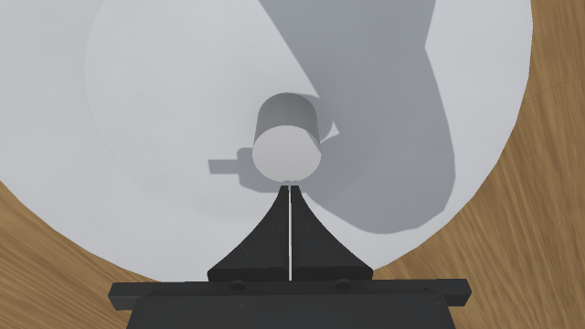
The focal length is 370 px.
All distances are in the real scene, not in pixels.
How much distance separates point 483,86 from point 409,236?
9.1 centimetres

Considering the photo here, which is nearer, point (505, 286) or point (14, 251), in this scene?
point (14, 251)

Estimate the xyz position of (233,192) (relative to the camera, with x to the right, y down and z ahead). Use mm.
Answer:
(-33, 15, 205)

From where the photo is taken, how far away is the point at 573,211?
220 millimetres

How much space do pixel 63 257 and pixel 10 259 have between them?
35 millimetres

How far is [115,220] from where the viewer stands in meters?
0.207

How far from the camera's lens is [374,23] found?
0.152 meters

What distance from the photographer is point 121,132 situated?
0.599 ft

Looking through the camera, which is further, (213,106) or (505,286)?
(505,286)

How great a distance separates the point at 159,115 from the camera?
17.7 centimetres

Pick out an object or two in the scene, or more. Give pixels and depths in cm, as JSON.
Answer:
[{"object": "cap", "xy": [286, 138], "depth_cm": 14.9}, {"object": "plate", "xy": [192, 89], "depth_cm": 16.9}]

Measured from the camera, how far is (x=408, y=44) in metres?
0.154

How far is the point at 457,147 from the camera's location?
0.177m

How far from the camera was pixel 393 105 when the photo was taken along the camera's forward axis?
17.4 cm

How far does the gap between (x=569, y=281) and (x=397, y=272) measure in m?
0.122

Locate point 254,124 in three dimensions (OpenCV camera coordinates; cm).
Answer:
(-1.8, -1.9, 18.0)

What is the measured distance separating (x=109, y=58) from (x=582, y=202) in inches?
10.35
